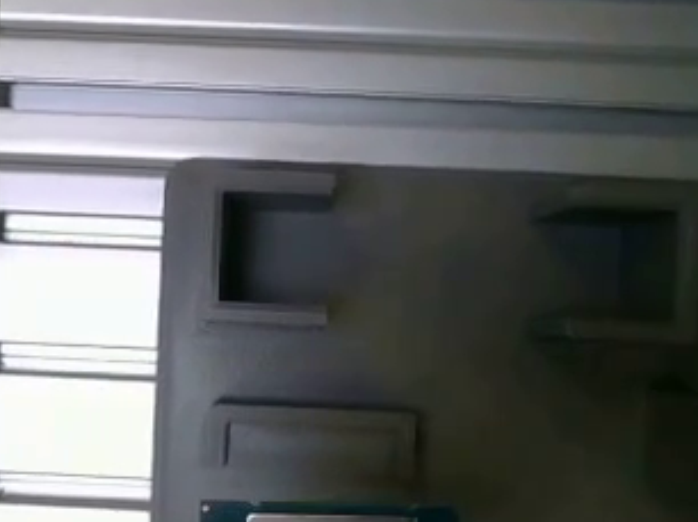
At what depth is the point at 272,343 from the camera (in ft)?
0.86

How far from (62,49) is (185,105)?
41mm

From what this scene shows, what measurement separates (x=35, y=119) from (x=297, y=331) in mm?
101

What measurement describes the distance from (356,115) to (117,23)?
77 millimetres

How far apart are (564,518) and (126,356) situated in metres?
0.14

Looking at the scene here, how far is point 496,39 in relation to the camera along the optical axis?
28.1 cm

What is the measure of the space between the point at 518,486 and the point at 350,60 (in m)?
0.14

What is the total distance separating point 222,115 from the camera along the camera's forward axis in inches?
10.76

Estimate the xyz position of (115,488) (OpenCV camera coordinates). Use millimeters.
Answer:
(-71, 69, 264)

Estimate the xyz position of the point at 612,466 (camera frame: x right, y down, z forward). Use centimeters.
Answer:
(7.7, 6.1, 27.0)

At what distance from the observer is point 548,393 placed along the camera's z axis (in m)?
0.27

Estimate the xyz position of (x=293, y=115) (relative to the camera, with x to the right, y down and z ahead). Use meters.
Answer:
(-0.017, -0.043, 0.275)

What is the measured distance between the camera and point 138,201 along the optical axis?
26.9cm

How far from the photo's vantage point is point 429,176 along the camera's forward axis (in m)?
0.27

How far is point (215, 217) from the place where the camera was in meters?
0.23

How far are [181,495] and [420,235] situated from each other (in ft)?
0.34

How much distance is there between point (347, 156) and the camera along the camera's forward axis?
27.4cm

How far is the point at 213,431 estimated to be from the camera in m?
0.25
